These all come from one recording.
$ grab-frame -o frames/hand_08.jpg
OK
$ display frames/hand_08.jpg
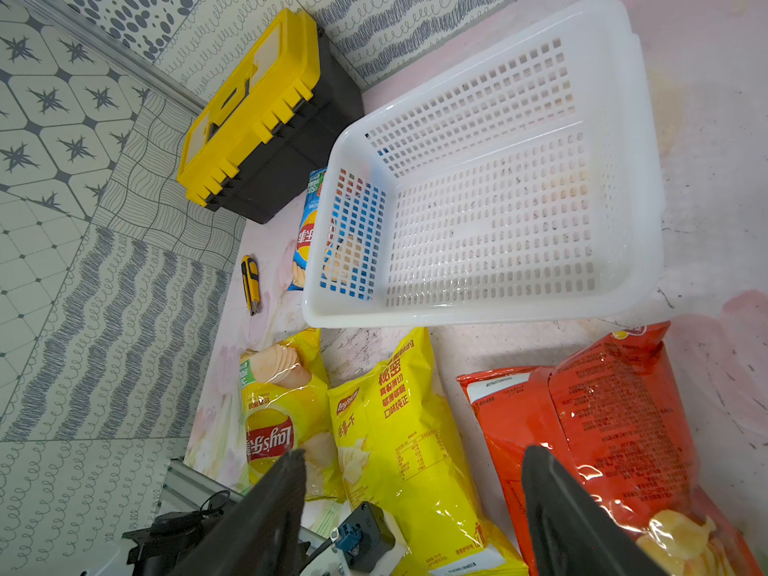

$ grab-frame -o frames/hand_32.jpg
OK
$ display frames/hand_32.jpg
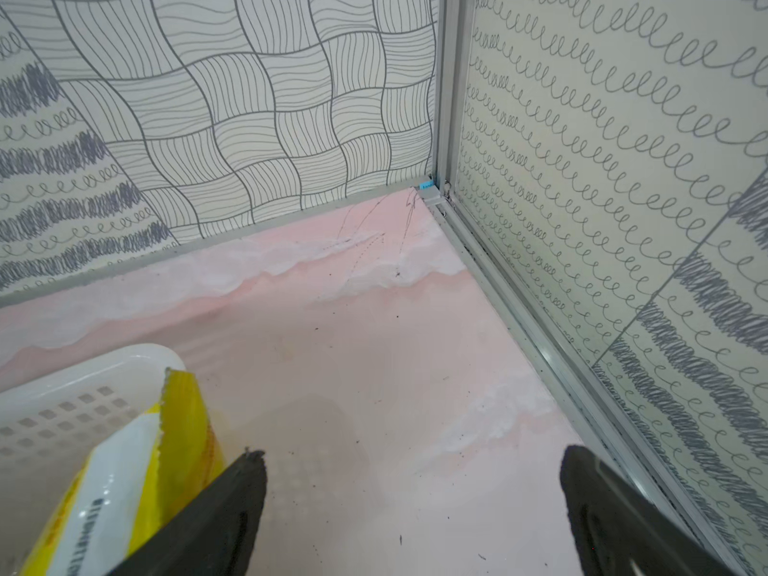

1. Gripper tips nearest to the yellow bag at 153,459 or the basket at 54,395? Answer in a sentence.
The yellow bag is nearer.
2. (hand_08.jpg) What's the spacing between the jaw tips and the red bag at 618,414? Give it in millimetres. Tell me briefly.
Roughly 175 millimetres.
